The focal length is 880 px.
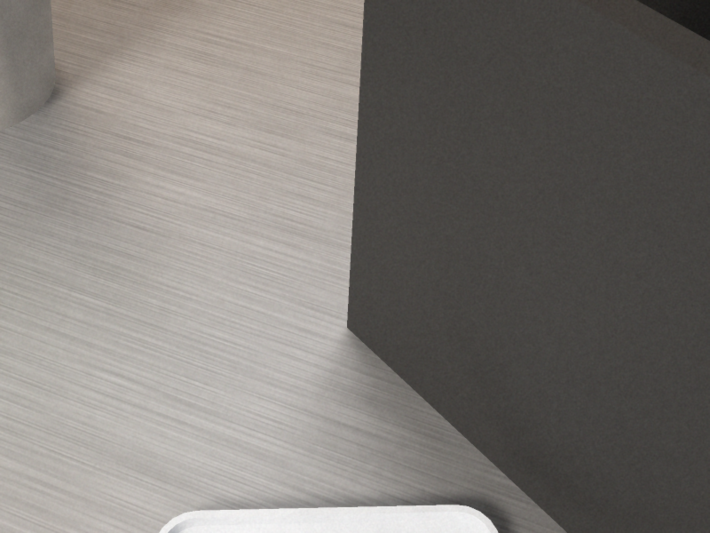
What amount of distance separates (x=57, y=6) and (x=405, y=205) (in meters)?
0.359

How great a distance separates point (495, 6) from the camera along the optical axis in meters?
0.241

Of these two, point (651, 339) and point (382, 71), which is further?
point (382, 71)

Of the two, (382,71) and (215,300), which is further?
(215,300)

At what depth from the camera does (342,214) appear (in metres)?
0.469

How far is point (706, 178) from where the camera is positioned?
21.7 cm

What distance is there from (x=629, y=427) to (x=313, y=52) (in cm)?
34.4

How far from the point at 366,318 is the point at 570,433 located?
0.114 m

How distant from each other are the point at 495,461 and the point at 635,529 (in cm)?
7.1

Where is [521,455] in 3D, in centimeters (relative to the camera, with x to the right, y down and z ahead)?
(6.7, 7.6, 35.8)

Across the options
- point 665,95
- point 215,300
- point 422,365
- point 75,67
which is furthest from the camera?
point 75,67

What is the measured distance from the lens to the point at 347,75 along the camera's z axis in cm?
54.3

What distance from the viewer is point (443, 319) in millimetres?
349

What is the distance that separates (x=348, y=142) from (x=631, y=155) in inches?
11.30

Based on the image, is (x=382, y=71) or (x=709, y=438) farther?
(x=382, y=71)

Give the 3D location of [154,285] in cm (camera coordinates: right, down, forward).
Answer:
(-9.8, 0.9, 43.4)

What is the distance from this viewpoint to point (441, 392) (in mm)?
383

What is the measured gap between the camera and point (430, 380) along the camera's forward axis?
0.385 meters

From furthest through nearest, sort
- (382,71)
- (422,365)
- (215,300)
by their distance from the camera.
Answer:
(215,300) > (422,365) > (382,71)

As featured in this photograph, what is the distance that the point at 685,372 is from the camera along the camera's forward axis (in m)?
0.258

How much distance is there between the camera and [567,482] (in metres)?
0.341

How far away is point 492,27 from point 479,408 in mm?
172

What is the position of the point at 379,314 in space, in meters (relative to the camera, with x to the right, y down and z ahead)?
(0.011, 0.021, 0.389)
